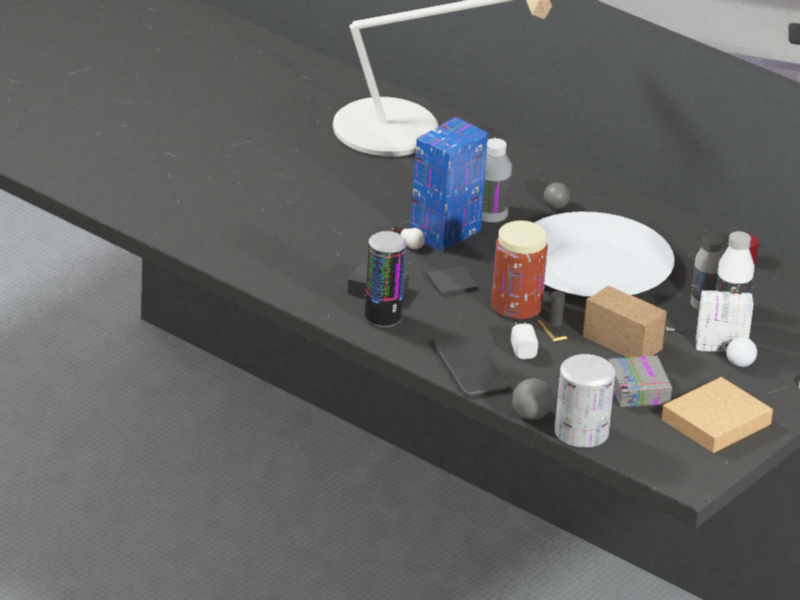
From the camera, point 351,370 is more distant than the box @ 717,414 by 1.4 meters.
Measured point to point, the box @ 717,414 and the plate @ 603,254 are 0.5 meters apart.
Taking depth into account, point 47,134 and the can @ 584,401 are 1.1 meters apart.
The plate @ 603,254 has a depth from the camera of 5.4 meters.
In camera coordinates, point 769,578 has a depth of 6.1 meters.
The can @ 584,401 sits 5.0 meters from the camera.
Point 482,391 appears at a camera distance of 5.1 meters.
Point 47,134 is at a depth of 5.6 meters.
